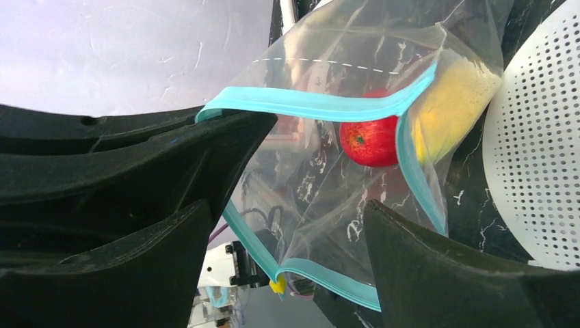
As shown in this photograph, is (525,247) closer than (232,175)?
No

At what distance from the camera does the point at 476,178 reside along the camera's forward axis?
281 mm

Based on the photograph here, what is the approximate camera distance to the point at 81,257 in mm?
77

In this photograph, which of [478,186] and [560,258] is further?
[478,186]

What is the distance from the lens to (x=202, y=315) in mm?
911

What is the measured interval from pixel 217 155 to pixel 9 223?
0.254ft

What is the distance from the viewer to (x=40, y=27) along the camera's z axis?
504mm

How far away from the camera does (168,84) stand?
627mm

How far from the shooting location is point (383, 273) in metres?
0.12

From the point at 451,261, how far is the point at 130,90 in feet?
2.18

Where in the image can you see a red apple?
[369, 141]

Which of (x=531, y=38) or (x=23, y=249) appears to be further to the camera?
(x=531, y=38)

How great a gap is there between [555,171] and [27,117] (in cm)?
27.7

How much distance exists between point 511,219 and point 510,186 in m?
0.02

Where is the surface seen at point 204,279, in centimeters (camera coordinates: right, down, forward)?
(-12.6, 16.4, 43.1)

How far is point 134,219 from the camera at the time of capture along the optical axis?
135 millimetres

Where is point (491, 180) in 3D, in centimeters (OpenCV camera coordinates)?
(14.2, 1.0, 20.7)

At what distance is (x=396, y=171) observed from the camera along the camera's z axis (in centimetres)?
36.4
